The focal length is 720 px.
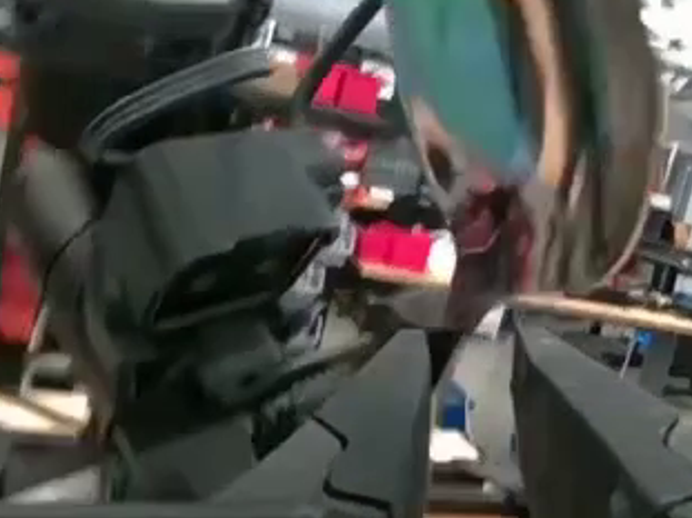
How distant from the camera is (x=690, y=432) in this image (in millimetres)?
70

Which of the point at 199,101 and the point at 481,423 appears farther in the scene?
the point at 481,423

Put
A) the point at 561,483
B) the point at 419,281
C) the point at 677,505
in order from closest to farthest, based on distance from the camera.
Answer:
the point at 677,505
the point at 561,483
the point at 419,281

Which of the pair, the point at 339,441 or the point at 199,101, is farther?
the point at 199,101

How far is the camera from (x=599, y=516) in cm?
7.1

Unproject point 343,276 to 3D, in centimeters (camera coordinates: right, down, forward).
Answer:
(-0.3, 5.5, 231.4)

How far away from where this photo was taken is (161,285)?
19.7 centimetres

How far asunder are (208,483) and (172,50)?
0.130 metres

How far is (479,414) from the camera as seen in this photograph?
3.374 m

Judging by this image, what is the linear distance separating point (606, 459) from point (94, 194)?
0.674ft

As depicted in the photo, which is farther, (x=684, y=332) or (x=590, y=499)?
(x=684, y=332)

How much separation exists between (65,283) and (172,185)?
62 millimetres

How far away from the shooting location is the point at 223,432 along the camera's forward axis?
21.3cm

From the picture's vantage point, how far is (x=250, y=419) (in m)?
0.220

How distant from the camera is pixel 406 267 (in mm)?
2298

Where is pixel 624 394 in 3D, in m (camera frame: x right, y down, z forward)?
(0.031, 0.015, 0.079)

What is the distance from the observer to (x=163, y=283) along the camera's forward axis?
196 millimetres

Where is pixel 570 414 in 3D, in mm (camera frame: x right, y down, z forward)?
(25, 17, 78)

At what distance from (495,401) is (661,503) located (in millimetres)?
3647

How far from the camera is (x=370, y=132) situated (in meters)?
2.171

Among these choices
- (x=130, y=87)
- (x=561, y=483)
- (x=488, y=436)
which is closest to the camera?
(x=561, y=483)

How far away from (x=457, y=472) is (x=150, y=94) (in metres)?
0.557

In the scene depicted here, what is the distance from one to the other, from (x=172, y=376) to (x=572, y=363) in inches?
6.03
